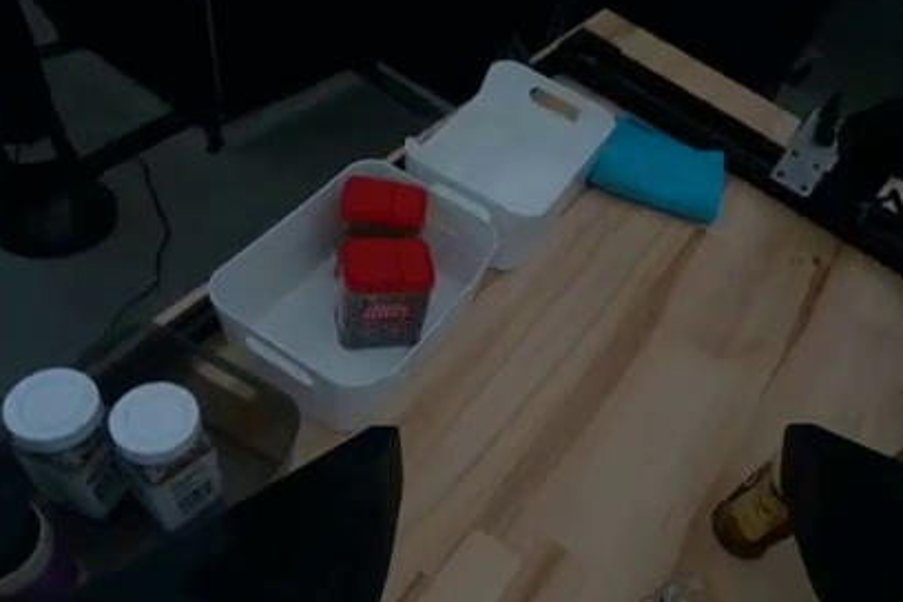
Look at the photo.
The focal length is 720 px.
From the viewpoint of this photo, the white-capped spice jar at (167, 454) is 15.0 inches away.
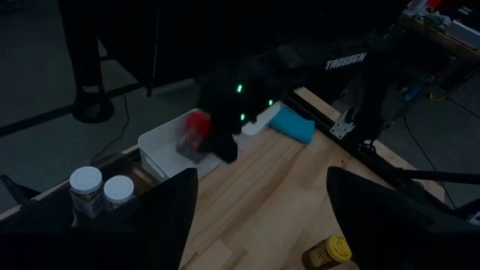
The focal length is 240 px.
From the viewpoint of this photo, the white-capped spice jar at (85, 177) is 15.3 inches away.
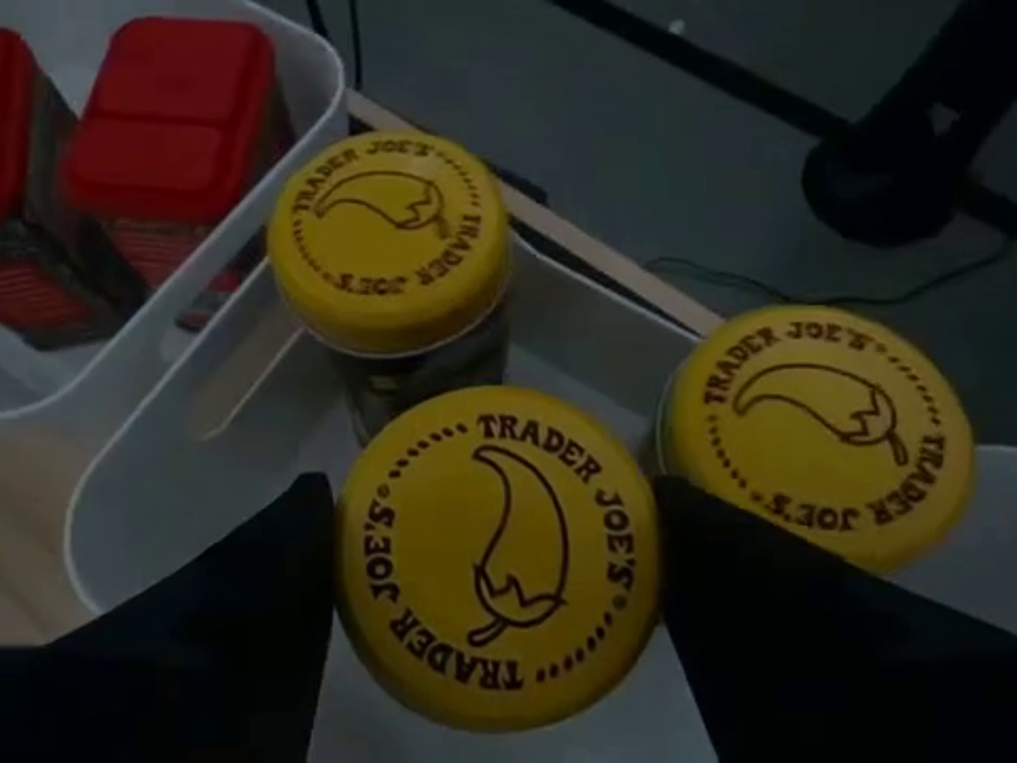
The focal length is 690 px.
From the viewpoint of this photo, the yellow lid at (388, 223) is 5.2 inches away.
